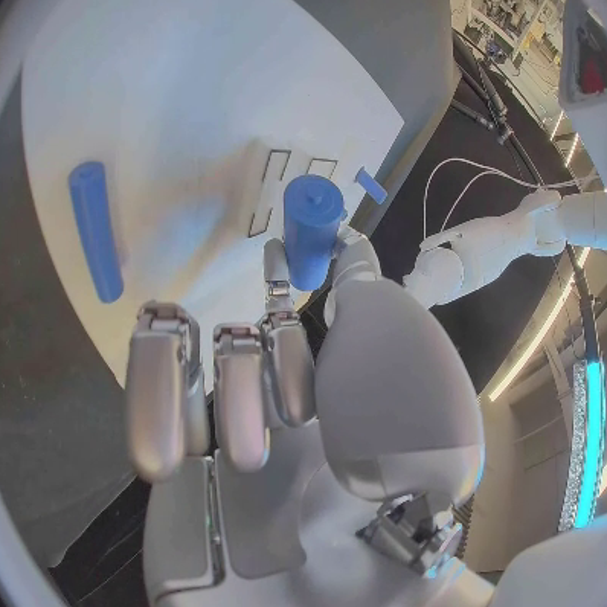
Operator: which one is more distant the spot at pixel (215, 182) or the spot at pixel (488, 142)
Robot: the spot at pixel (488, 142)
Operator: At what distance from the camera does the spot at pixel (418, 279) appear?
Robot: 0.330 metres
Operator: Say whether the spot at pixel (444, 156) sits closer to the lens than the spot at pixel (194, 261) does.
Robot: no
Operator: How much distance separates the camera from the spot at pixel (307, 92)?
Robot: 0.111 metres
